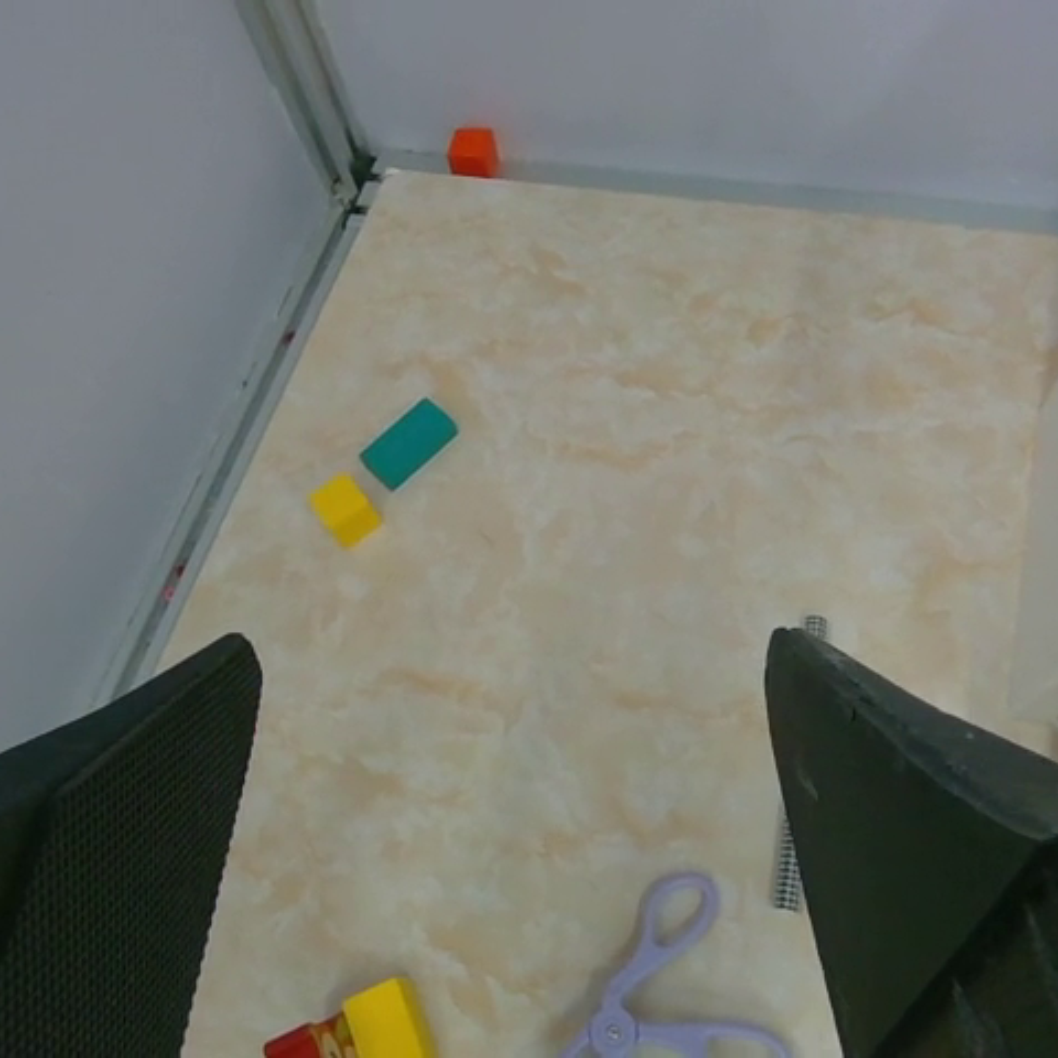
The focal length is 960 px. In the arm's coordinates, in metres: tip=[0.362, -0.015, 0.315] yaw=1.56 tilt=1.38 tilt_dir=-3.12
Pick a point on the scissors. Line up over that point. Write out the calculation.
Scissors: pixel (655, 948)
Spot straight below the gripper: (618, 909)
Error right in the image ≈ 0.015 m
Error up in the image ≈ -0.016 m
Image right, in the arm's axes = (cos(yaw), sin(yaw)) = (cos(1.56), sin(1.56)) = (0.011, 1.000)
Image up, in the arm's axes = (-sin(yaw), cos(yaw)) = (-1.000, 0.011)
Move = error right · image right + error up · image up = 0.015 · (0.011, 1.000) + (-0.016) · (-1.000, 0.011) = (0.016, 0.015) m
Target = tip + move = (0.362, -0.015) + (0.016, 0.015) = (0.378, 0.000) m
Length of the move = √(0.016² + 0.015²) = 0.022 m
Lined up before the move (within 0.02 m)? 0.022 ≥ 0.02, so no
